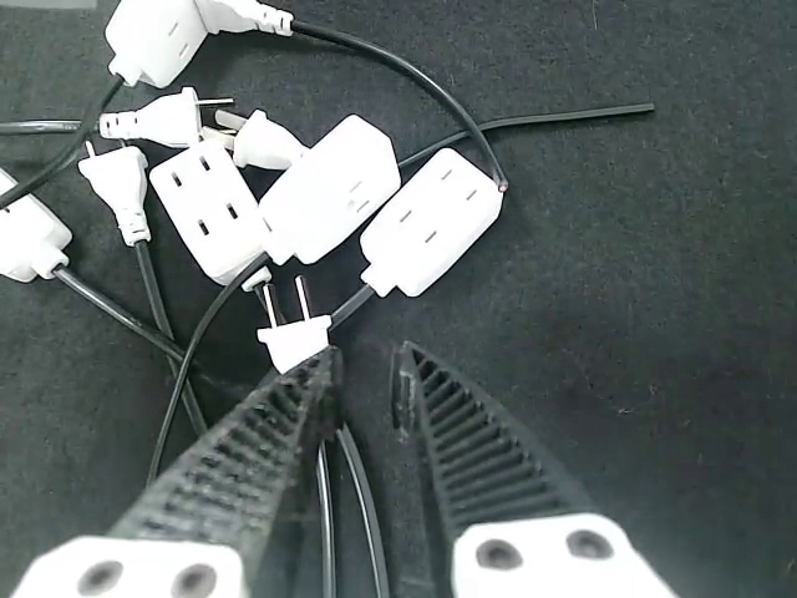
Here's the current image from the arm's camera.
Q: Between the three-socket block located at (211, 206) and the loose two-prong plug located at (293, 330), how far is it?
A: 5.7 cm.
Q: need width of the three-socket block
A: 3.0 cm.
Q: Can u tell how long the three-socket block is
A: 5.1 cm.
